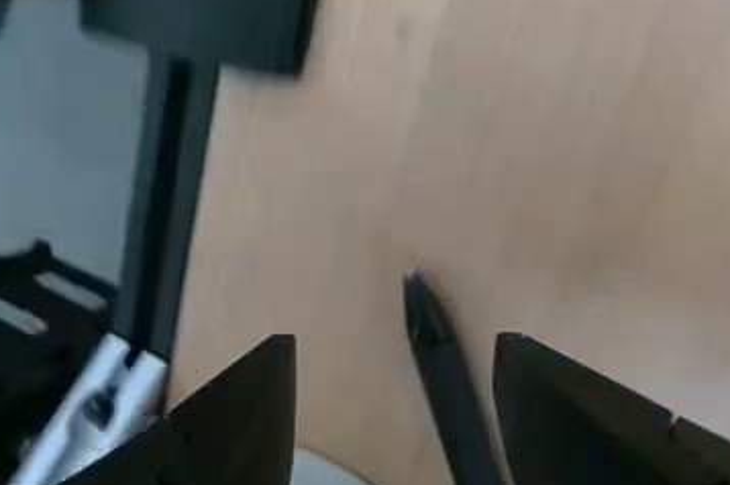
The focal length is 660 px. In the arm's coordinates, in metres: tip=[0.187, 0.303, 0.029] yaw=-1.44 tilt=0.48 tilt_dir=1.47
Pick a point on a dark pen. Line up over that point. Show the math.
Dark pen: pixel (459, 439)
Spot straight below the gripper: (440, 310)
Error right in the picture: about 0.007 m
Error up in the picture: about -0.026 m
Picture right, in the arm's axes = (cos(yaw), sin(yaw)) = (cos(-1.44), sin(-1.44)) = (0.130, -0.991)
Picture up, in the arm's axes = (-sin(yaw), cos(yaw)) = (0.991, 0.130)
Move = error right * picture right + error up * picture up = 0.007 * (0.130, -0.991) + (-0.026) * (0.991, 0.130) = (-0.025, -0.010) m
New position = tip + move = (0.187, 0.303) + (-0.025, -0.010) = (0.162, 0.293) m
Distance to move = sqrt((-0.025)^2 + (-0.010)^2) = 0.027 m
Lined up before the move (within 0.02 m)? 0.027 >= 0.02, so no
